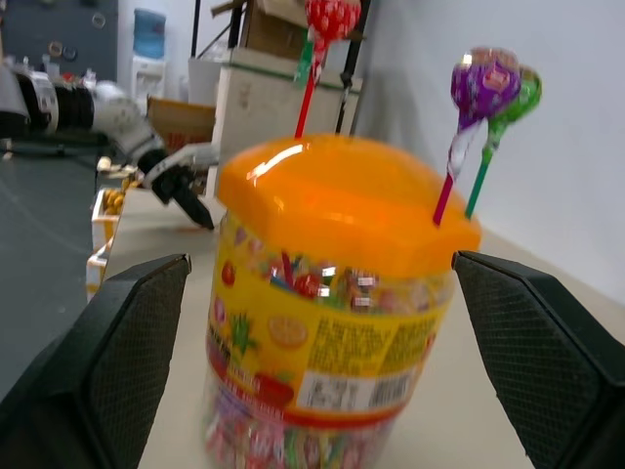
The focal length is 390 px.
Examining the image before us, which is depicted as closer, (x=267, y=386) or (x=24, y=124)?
(x=267, y=386)

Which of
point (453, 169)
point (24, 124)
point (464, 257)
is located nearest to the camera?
point (464, 257)

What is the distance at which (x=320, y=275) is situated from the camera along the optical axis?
167mm

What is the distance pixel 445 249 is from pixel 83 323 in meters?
0.14

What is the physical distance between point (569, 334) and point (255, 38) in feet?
3.59

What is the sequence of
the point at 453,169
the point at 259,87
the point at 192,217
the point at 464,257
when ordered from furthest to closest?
the point at 259,87 > the point at 192,217 > the point at 453,169 > the point at 464,257

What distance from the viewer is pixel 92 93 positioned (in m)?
0.46

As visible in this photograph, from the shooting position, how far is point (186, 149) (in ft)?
1.78

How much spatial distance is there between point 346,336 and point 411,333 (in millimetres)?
32

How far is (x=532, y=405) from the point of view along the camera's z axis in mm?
69

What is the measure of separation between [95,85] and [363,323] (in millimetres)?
469

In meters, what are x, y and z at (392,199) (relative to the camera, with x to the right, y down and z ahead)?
(0.037, -0.015, 0.169)

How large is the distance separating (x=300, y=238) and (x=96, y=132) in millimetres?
429

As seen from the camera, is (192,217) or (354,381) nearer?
(354,381)

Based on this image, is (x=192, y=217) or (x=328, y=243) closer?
(x=328, y=243)

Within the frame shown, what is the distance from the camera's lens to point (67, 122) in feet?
1.45

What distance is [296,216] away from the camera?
163 mm

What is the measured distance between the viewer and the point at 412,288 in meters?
0.17

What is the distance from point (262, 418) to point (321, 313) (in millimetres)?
75

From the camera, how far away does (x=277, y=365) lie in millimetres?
184

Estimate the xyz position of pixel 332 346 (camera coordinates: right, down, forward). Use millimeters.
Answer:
(12, 51, 175)

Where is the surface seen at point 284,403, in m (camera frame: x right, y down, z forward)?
(-0.011, 0.084, 0.190)

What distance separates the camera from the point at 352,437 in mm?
203
